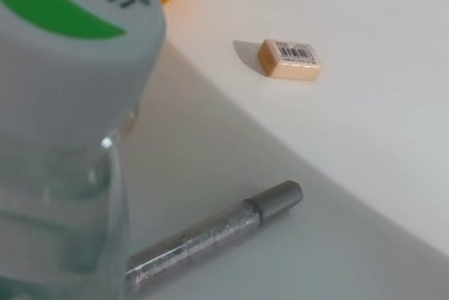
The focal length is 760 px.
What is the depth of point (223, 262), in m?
0.326
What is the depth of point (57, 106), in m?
0.105
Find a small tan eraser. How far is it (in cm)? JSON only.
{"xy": [284, 60], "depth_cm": 42.4}
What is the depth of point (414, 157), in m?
0.427
